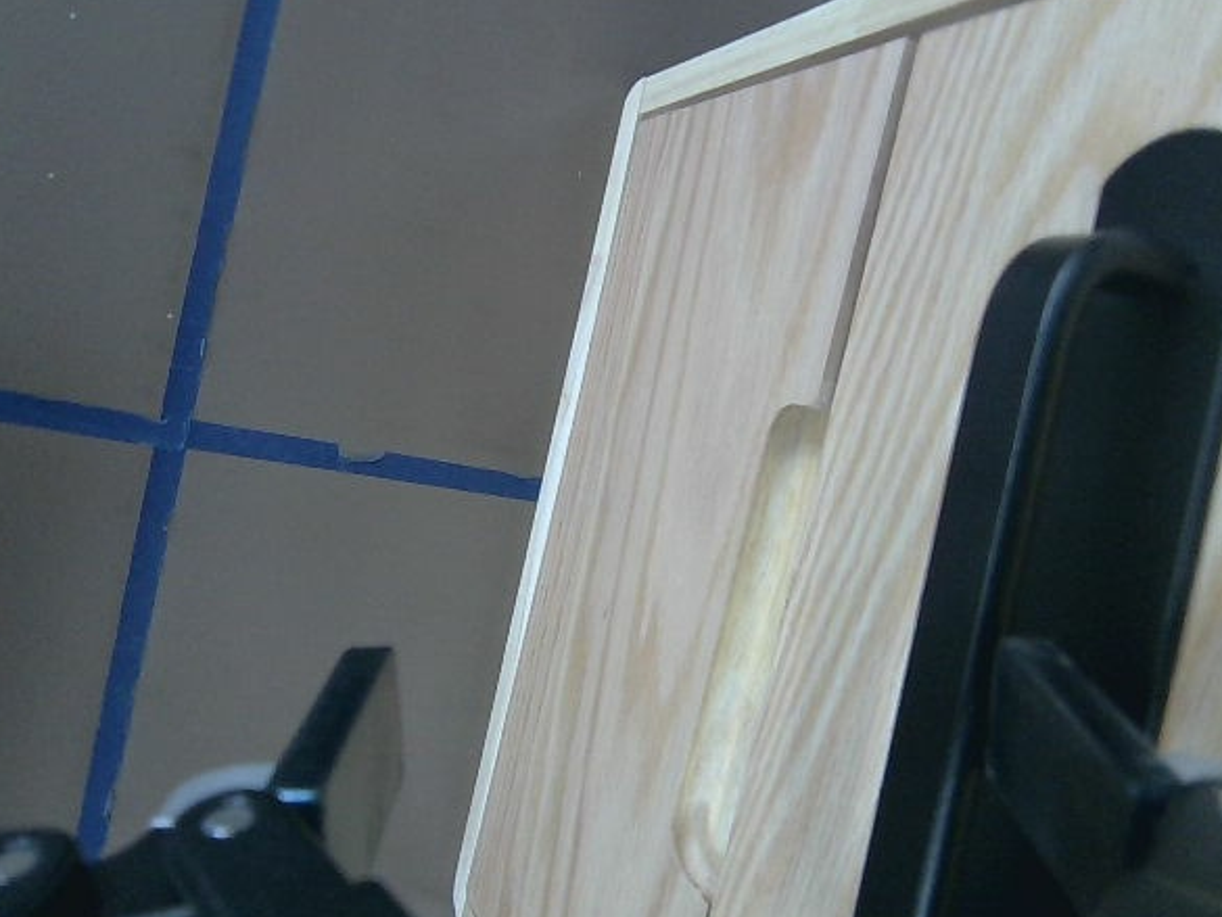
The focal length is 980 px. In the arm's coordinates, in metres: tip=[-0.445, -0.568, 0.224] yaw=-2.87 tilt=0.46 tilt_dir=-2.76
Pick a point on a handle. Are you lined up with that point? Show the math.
Handle: pixel (784, 500)
Spot straight below the gripper: (394, 460)
Gap right in the picture ~ 0.068 m
Gap up in the picture ~ 0.007 m (measured in the arm's xy plane; from this camera angle, the point appears below the landing spot)
Picture right, in the arm's axes = (cos(yaw), sin(yaw)) = (cos(-2.87), sin(-2.87)) = (-0.963, -0.268)
Picture up, in the arm's axes = (-sin(yaw), cos(yaw)) = (0.268, -0.963)
Move = gap right * picture right + gap up * picture up = 0.068 * (-0.963, -0.268) + 0.007 * (0.268, -0.963) = (-0.064, -0.025) m
New position = tip + move = (-0.445, -0.568) + (-0.064, -0.025) = (-0.509, -0.593) m
Distance to move = sqrt((-0.064)**2 + (-0.025)**2) = 0.069 m
Lined up (within 0.02 m)? 0.069 >= 0.02, so no
